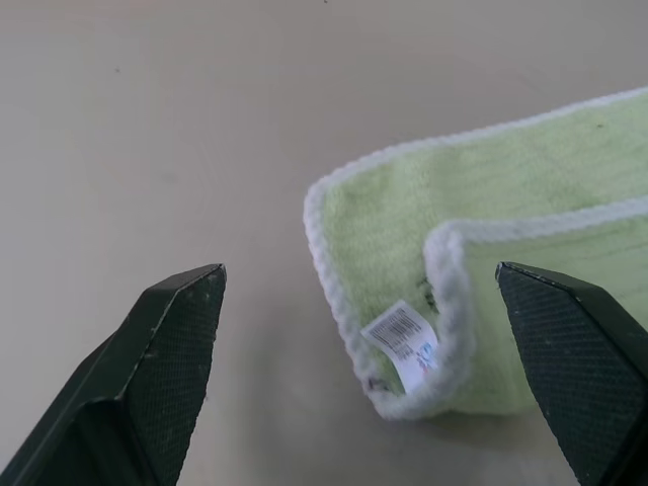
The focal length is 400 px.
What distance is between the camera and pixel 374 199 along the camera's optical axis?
15.9 cm

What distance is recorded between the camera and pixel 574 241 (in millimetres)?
143

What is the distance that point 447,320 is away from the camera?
4.69 inches

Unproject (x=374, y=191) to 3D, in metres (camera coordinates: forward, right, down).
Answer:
(0.162, 0.020, -0.021)

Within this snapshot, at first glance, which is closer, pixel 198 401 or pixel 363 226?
pixel 198 401

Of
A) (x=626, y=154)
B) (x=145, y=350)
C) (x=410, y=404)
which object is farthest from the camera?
(x=626, y=154)

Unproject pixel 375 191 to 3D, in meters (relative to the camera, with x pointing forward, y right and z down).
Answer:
(0.162, 0.021, -0.021)

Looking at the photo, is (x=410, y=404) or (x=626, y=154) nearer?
(x=410, y=404)

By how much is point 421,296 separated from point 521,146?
3.80 inches

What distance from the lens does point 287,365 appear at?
0.452 feet

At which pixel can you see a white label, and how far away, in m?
(402, 343), 0.126 m

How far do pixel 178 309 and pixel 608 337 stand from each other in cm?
7.4

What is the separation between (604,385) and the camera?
65mm

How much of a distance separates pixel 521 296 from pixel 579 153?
4.87 inches

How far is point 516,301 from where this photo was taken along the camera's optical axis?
94 mm

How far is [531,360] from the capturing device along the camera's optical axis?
0.286 ft

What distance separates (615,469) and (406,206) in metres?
0.11

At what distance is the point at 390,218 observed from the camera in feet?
0.50
